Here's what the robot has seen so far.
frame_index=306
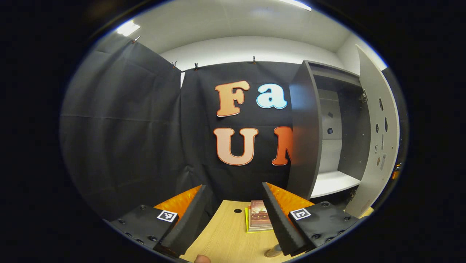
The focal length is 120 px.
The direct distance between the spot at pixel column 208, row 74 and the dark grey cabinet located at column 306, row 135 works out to 973mm.
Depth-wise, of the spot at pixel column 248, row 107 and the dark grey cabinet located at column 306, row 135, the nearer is the dark grey cabinet located at column 306, row 135.
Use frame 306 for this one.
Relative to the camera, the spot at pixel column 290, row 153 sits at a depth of 756mm.
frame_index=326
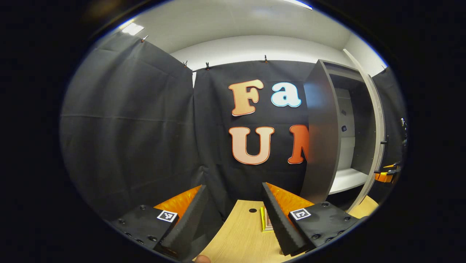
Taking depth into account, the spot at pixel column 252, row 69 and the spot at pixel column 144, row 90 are 861mm apart.
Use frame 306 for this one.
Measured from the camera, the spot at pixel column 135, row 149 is 469mm away.
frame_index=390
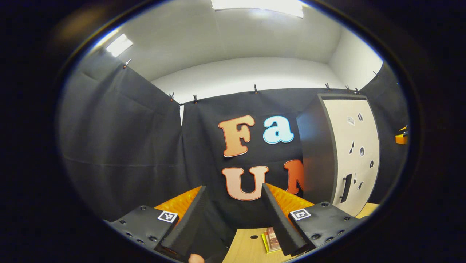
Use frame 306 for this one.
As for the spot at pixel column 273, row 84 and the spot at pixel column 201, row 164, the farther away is the spot at pixel column 201, row 164.
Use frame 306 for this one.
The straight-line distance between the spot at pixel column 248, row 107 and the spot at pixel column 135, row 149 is 829mm.
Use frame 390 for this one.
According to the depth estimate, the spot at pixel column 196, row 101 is 1069mm from the camera.
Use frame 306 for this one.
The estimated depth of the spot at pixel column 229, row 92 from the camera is 889mm.
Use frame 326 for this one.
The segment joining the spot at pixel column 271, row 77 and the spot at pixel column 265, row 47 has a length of 730mm.
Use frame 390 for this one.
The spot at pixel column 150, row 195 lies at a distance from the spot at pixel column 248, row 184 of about 659mm.
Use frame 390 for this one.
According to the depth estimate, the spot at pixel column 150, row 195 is 430mm from the camera.
